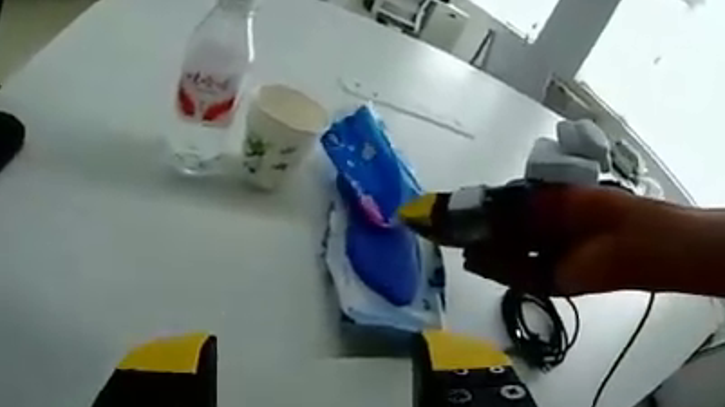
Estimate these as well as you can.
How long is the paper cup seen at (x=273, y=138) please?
Approx. 9.3 cm
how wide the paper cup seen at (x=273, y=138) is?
Approx. 6.0 cm
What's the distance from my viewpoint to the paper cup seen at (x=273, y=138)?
Approx. 31.5 cm
